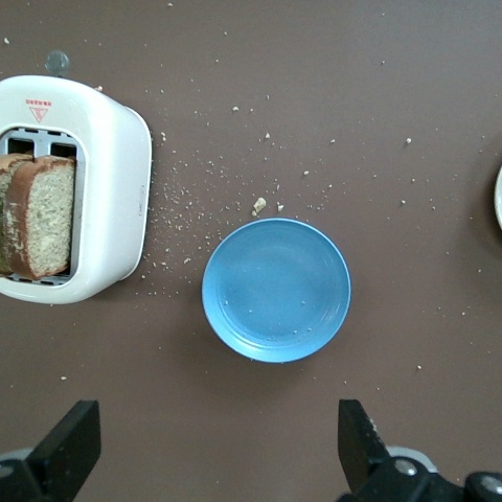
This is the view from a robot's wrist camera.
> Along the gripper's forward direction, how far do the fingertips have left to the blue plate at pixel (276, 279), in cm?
Around 39.3 cm
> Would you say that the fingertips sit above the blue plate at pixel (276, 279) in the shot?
No
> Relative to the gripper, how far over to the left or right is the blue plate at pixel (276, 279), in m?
0.051 m to the right
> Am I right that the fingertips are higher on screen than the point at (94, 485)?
Yes
